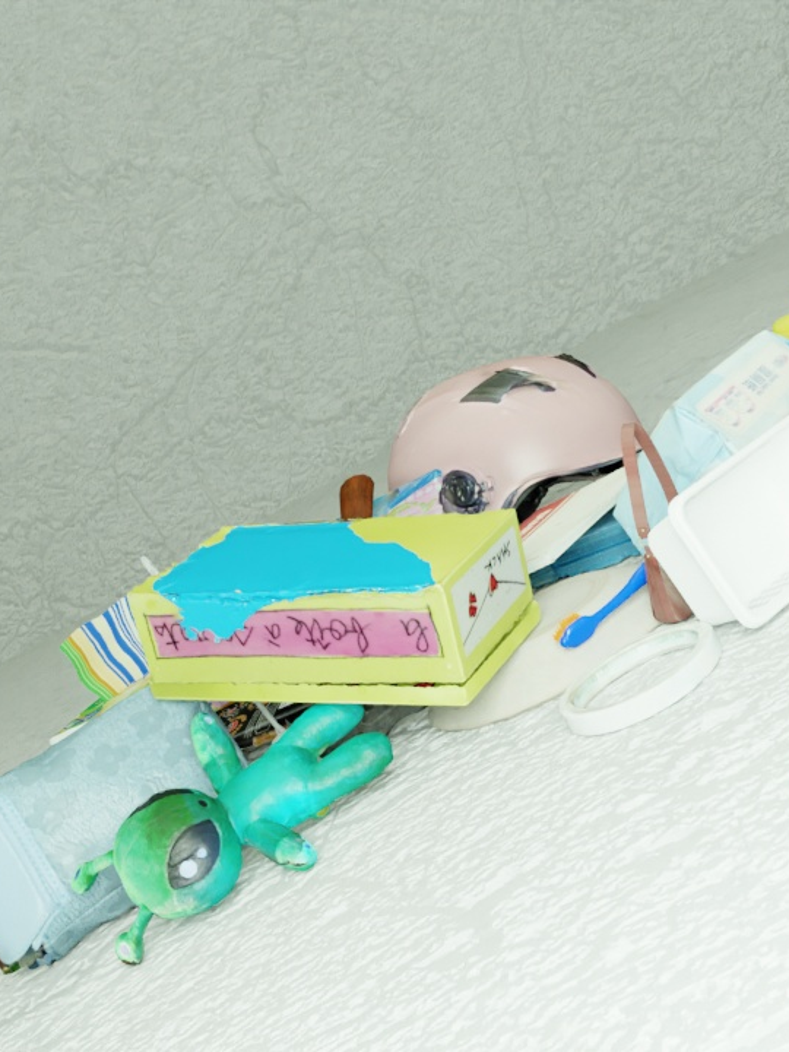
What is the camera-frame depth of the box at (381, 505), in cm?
109.8
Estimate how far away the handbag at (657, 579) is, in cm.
78.6
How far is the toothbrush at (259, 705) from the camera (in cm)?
89.7
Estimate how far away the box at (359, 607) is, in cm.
82.0
